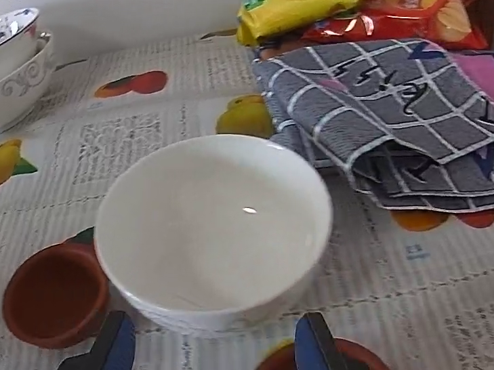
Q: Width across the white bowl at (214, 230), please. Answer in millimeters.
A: 120 mm
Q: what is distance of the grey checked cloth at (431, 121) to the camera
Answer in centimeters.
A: 28.8 cm
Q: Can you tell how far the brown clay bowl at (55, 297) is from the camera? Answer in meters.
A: 0.244 m
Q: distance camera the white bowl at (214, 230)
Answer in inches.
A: 10.2 in
